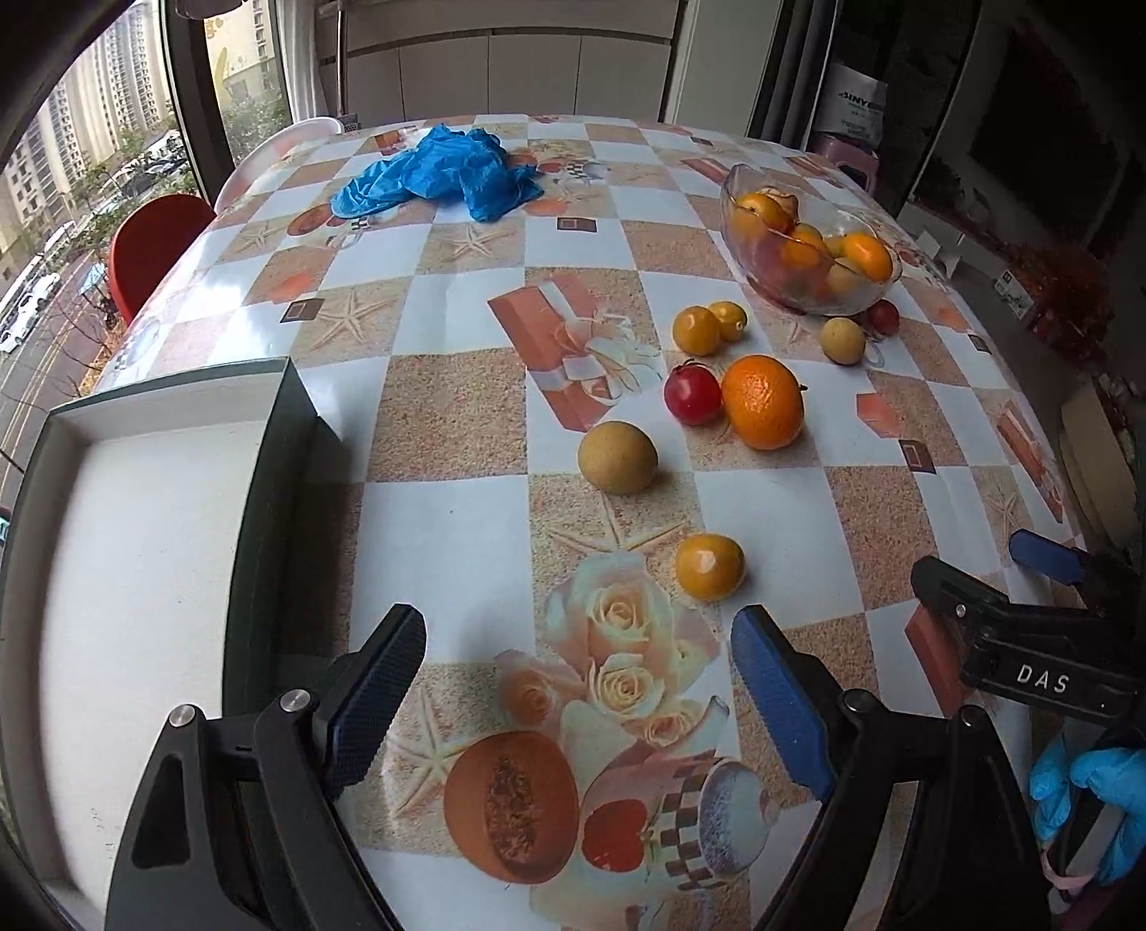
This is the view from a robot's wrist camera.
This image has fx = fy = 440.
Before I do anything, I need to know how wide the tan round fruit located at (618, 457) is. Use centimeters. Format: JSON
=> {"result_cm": 2.7}
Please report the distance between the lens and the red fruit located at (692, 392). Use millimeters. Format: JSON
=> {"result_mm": 163}
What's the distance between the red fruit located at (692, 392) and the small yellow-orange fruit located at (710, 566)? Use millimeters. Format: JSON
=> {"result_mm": 70}
